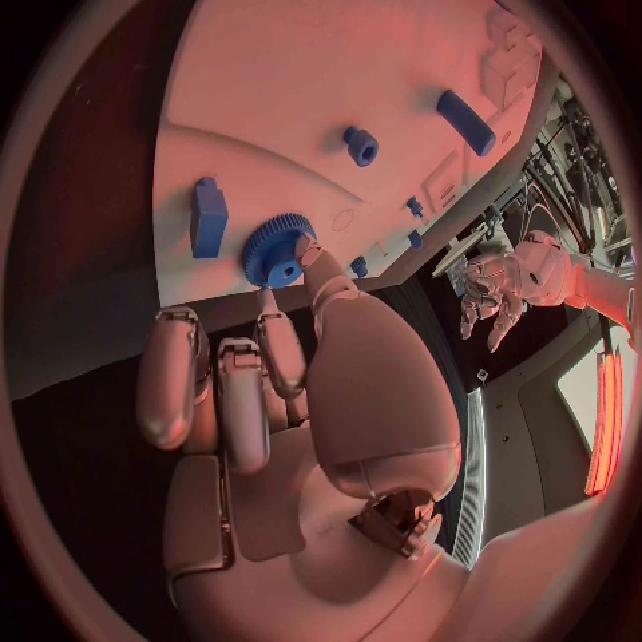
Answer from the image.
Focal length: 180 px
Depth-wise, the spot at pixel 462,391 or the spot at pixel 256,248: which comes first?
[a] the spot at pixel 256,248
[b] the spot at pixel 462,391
a
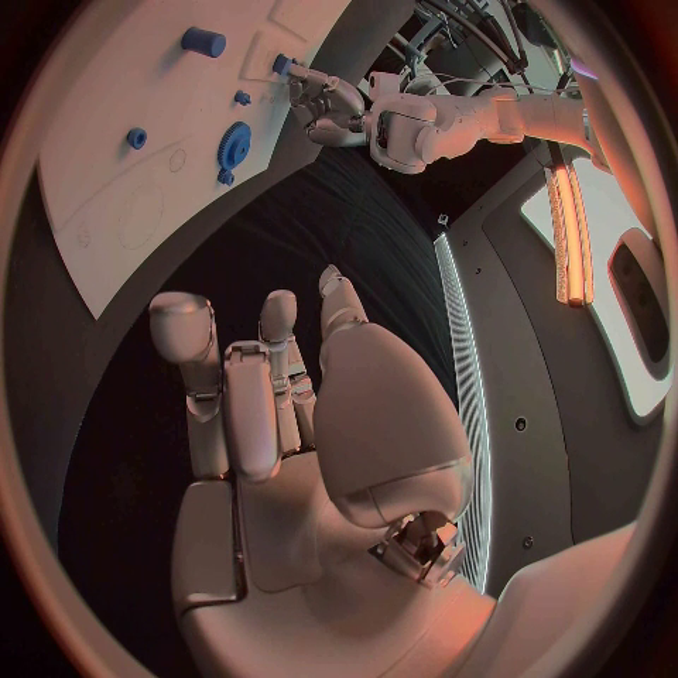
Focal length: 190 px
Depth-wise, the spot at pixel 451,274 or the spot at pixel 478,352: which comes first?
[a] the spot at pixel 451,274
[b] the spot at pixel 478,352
b
